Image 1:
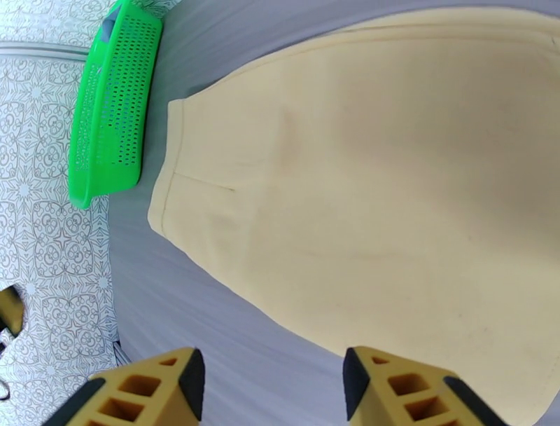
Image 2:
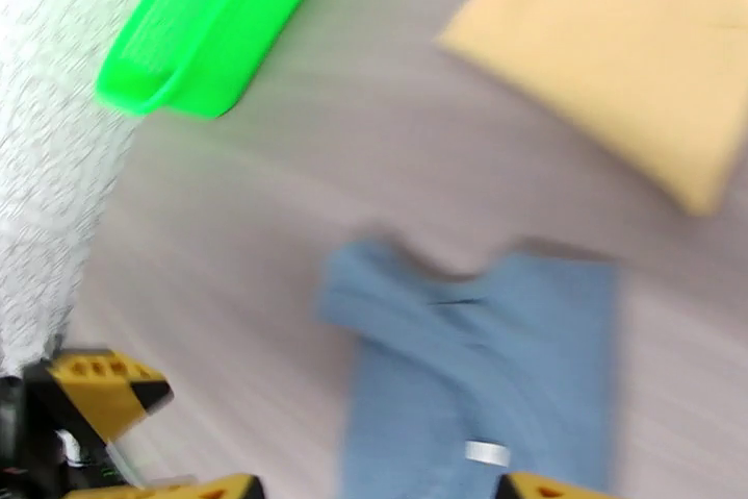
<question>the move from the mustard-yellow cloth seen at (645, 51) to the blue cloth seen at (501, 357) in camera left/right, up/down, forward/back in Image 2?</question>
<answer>Left by 0.093 metres / down by 0.187 metres / forward by 0.046 metres</answer>
